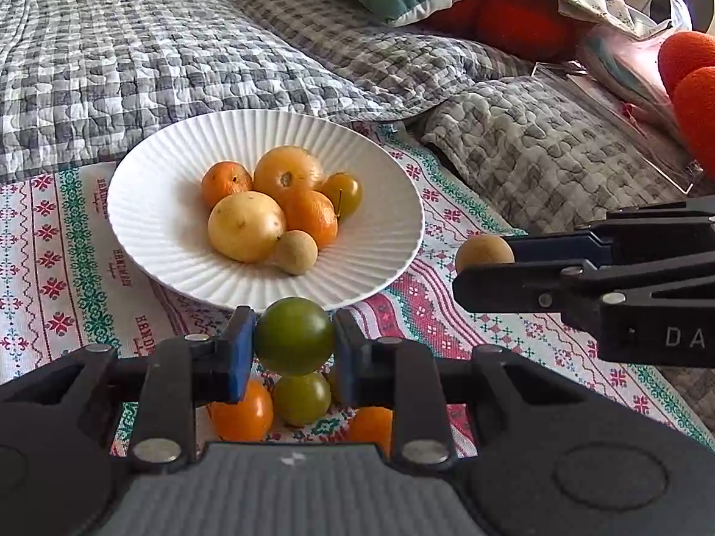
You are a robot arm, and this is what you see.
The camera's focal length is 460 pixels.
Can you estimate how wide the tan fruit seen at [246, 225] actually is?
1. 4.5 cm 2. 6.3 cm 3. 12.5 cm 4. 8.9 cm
1

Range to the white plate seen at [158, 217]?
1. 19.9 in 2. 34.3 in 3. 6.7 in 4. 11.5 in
4

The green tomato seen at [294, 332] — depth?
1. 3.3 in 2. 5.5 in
2

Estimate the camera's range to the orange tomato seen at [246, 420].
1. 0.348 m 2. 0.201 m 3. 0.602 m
2

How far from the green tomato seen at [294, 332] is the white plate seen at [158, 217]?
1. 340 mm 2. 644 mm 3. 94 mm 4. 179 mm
4

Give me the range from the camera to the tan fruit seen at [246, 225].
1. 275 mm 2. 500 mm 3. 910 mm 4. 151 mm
1

